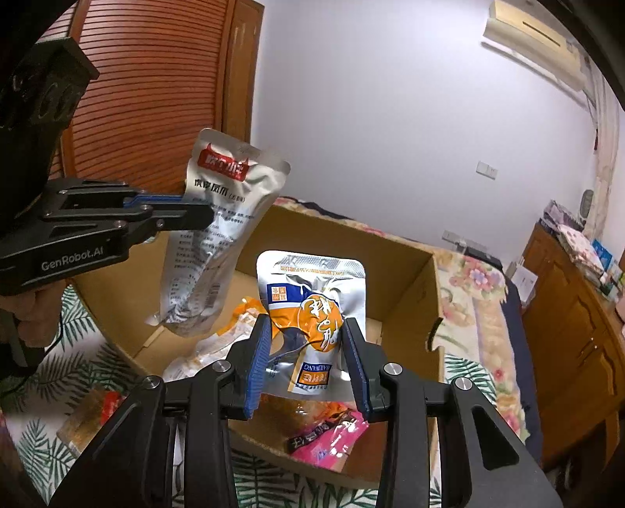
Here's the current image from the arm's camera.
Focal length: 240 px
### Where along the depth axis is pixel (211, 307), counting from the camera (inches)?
7.6 inches

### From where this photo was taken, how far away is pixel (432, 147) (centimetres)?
141.3 centimetres

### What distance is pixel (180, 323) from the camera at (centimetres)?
17.6 centimetres

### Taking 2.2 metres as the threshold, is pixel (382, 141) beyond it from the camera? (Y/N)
N

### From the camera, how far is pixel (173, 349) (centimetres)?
23.9 centimetres

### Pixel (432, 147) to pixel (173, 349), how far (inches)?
71.7 inches

